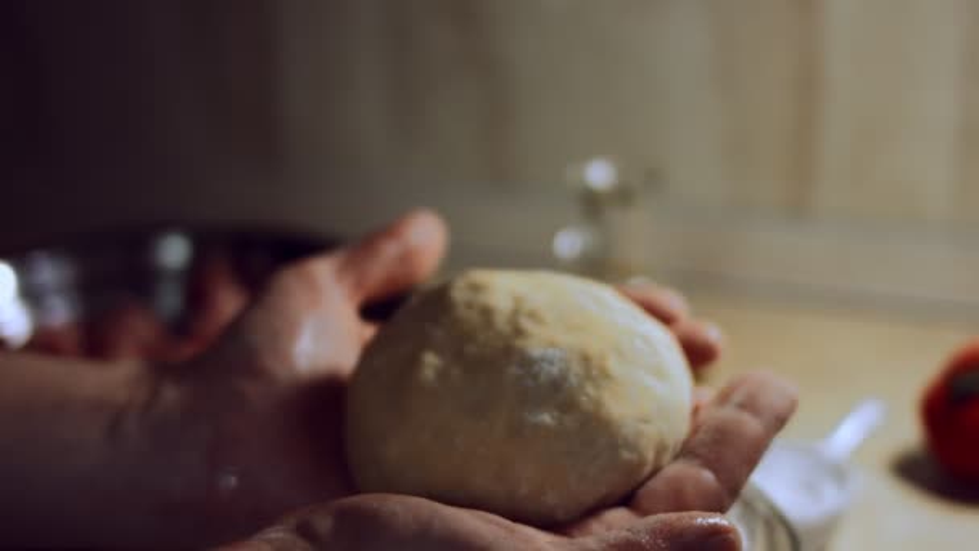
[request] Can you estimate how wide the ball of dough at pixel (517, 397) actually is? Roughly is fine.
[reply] Somewhere near 0.11 metres.
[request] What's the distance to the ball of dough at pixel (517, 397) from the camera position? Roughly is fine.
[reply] Close to 0.56 metres.
